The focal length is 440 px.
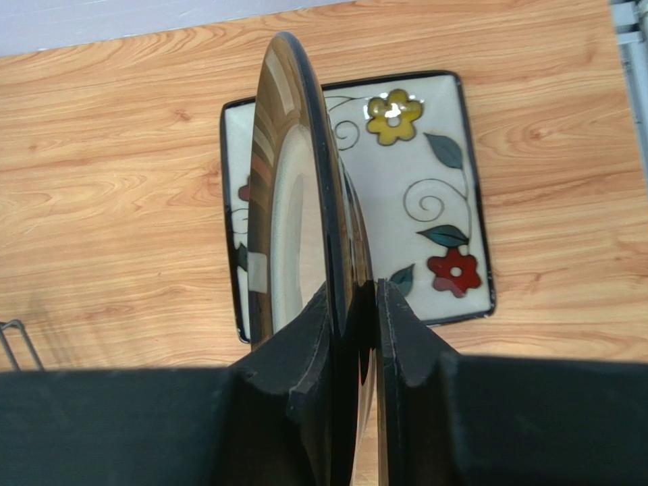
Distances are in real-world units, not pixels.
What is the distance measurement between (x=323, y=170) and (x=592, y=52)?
1.250 ft

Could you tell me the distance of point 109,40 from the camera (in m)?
0.437

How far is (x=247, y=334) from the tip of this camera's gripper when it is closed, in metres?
0.251

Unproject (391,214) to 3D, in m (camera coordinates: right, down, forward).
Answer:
(0.058, -0.024, 0.364)

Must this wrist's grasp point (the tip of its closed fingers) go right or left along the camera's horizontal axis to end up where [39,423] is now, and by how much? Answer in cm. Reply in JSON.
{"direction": "left", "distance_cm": 3.2}

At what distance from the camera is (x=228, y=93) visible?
1.349 feet

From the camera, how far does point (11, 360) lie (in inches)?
16.20

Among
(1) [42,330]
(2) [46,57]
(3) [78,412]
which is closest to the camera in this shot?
(3) [78,412]

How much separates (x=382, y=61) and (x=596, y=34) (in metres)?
0.191

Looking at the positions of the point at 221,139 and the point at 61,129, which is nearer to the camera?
the point at 221,139

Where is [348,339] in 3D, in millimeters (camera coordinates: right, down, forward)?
(6, 22, 101)

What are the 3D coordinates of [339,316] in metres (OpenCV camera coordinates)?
(0.004, 0.017, 0.100)

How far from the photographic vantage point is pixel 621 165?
1.144ft

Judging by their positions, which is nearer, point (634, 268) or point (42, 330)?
point (634, 268)

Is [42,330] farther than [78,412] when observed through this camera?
Yes

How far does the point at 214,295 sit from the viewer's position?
1.280 ft

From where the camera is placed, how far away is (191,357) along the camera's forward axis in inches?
15.24

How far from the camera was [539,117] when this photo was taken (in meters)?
0.364

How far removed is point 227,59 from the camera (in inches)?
16.34

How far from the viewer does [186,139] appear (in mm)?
412

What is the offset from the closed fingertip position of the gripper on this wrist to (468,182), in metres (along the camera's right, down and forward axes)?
(0.108, -0.066, 0.200)

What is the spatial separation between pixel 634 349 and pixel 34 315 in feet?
1.706

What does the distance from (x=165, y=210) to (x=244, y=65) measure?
0.152 m

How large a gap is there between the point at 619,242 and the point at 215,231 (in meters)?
0.346

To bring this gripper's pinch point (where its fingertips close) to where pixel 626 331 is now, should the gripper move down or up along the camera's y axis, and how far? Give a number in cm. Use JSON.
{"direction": "down", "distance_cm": 5.6}

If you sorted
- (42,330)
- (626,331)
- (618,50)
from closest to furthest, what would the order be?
(626,331) < (618,50) < (42,330)
